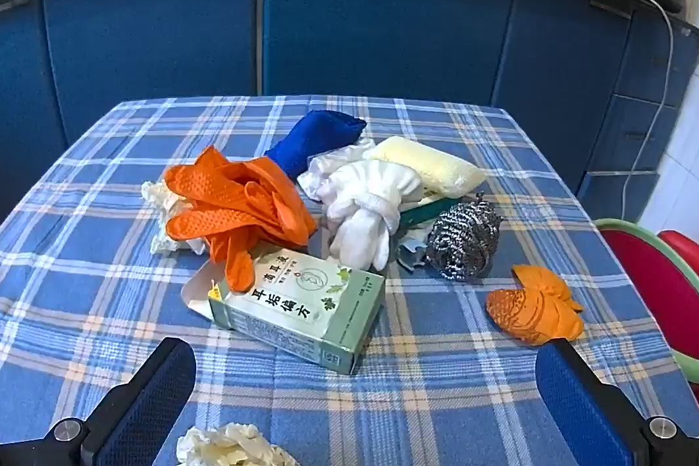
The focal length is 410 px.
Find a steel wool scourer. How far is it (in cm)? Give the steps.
Location: (465, 237)
Edge pixels: (457, 279), (469, 199)
Size in the image = √((469 - 457)² + (279 - 199)²) = 81 px
Real size ≈ 5.4 cm
Distance from the camera = focal length · real size / size in the image = 410 · 5.4 / 81 = 27.3 cm
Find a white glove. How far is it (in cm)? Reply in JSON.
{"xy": [368, 205], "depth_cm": 25.3}
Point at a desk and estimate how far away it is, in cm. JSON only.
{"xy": [445, 432], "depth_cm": 18.3}
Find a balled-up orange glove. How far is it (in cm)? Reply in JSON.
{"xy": [536, 307], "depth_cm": 22.6}
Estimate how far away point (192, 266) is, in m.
0.26
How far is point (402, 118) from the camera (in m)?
0.48
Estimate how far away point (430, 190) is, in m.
0.31
